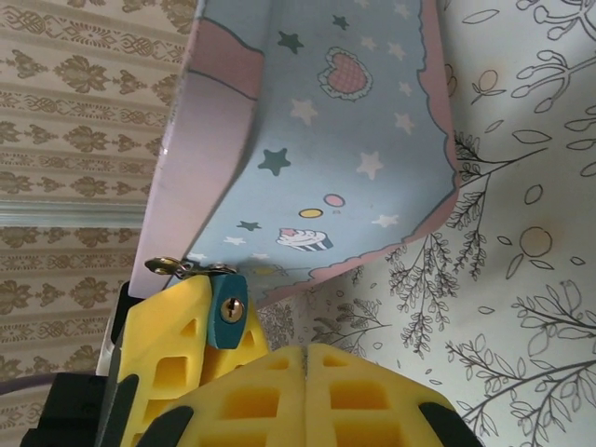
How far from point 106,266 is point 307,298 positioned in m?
0.702

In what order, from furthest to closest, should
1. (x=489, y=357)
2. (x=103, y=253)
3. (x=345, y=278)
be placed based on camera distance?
1. (x=103, y=253)
2. (x=345, y=278)
3. (x=489, y=357)

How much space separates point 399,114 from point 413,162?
13mm

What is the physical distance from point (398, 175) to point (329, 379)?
0.048m

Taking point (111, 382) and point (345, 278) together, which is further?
point (345, 278)

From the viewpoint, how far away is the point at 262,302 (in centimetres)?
18.6

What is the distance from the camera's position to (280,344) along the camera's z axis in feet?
0.863

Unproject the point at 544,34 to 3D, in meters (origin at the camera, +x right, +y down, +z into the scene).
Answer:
(0.070, -0.054, 0.104)

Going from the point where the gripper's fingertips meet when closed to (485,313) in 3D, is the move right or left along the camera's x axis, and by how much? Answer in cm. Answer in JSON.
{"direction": "right", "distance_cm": 6.0}

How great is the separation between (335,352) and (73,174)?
80.4cm

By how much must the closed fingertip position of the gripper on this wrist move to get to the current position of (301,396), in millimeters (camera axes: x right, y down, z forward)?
(-1, -4, -27)

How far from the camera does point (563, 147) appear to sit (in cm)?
9.8

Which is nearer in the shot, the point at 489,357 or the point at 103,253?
the point at 489,357

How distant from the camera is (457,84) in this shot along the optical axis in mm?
130

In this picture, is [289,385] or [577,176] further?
[577,176]

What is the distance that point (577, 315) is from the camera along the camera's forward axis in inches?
3.73

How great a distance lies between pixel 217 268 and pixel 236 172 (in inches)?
2.56

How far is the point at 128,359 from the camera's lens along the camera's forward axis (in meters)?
0.115

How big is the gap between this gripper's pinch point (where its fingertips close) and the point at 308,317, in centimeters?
13.5

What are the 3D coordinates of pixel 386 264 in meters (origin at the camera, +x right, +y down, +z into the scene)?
(0.038, 0.019, 0.162)

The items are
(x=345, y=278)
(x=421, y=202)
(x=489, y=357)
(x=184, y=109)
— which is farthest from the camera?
(x=345, y=278)

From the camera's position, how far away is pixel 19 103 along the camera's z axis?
0.568 meters

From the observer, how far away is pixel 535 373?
0.342ft

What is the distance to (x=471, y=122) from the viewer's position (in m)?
0.125

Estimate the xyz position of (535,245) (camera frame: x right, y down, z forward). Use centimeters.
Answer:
(6.8, 0.6, 10.5)

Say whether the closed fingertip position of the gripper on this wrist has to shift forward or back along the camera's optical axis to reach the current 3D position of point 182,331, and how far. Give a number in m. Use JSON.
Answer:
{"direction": "forward", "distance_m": 0.026}

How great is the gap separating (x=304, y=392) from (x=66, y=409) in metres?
0.133
